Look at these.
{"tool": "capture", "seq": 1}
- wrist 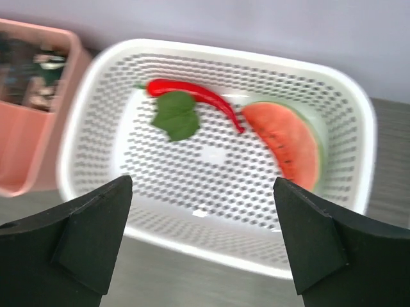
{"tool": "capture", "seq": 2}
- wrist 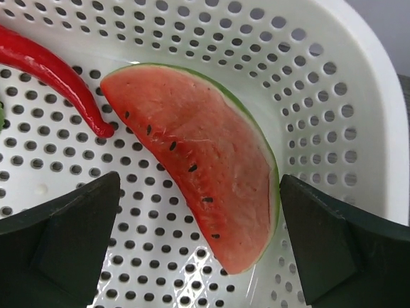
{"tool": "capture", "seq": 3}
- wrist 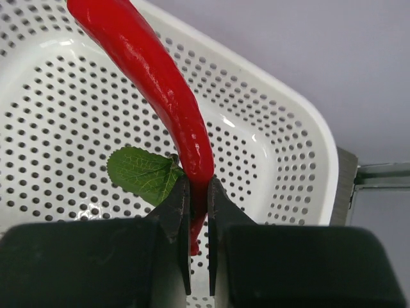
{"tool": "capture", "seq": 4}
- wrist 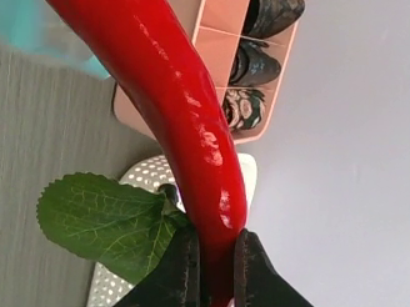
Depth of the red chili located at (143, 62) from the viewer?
about 121 mm
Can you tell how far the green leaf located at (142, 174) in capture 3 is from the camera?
about 148 mm
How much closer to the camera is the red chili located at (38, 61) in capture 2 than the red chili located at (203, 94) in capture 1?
206 mm
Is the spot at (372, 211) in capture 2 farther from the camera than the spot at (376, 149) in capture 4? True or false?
false
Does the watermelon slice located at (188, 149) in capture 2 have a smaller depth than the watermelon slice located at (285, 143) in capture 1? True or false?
true
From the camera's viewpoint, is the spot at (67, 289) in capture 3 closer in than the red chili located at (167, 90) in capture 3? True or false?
true
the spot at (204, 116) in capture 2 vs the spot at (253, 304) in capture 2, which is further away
the spot at (253, 304) in capture 2
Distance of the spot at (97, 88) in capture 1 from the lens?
about 338 mm
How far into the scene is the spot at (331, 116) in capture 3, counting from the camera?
about 295 mm
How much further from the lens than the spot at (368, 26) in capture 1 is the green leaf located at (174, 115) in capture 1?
about 140 mm
